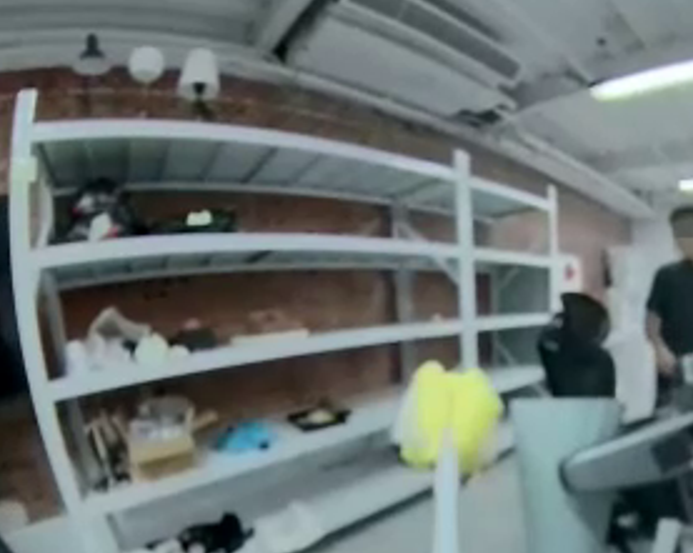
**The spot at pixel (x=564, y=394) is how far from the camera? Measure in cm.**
About 105.5 cm.

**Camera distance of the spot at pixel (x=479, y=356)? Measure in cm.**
Somewhere near 282.0 cm.

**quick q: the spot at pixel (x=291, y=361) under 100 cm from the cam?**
nope

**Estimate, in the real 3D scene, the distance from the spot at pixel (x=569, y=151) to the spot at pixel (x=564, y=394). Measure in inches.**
Best guess: 139.2 in.

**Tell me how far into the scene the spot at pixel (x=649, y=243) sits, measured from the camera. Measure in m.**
The spot at pixel (x=649, y=243) sits about 4.353 m away.

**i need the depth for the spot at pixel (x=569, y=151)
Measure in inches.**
The camera is 144.8 in from the spot at pixel (x=569, y=151).

